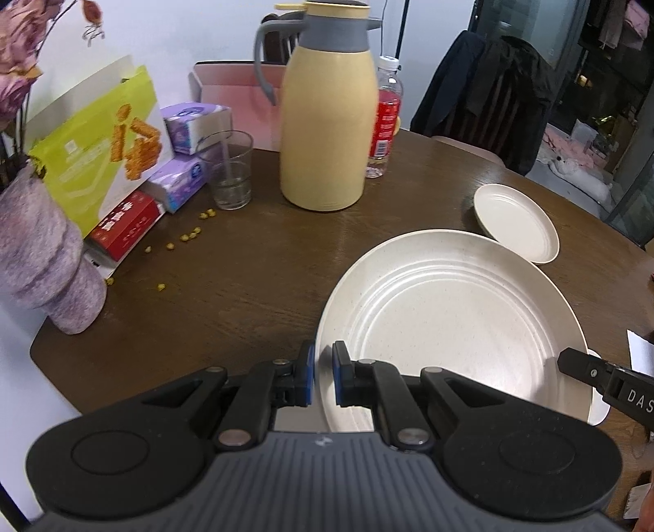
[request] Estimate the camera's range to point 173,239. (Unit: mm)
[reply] 435 millimeters
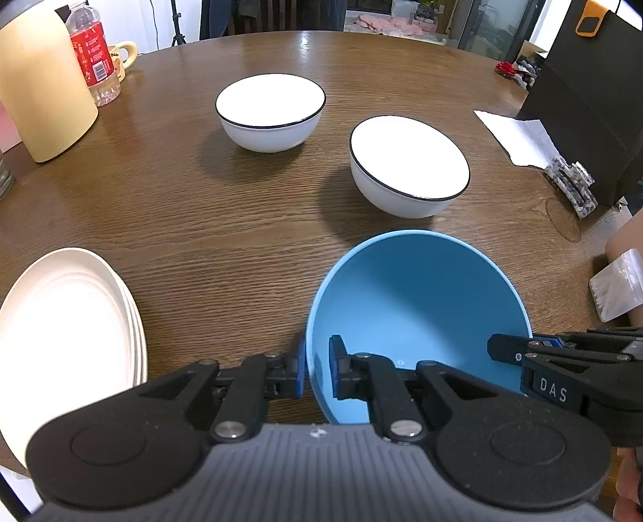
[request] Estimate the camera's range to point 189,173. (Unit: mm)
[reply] 296 millimeters
